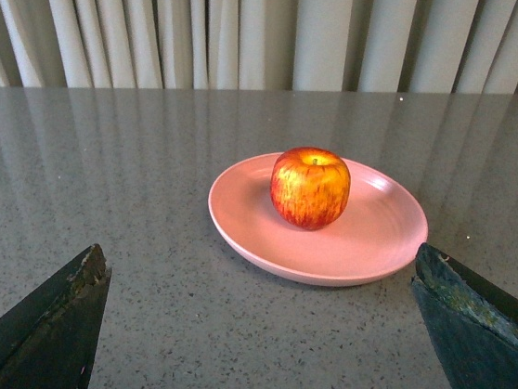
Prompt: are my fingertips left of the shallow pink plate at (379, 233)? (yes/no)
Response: Yes

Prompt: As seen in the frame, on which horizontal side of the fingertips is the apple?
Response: Right

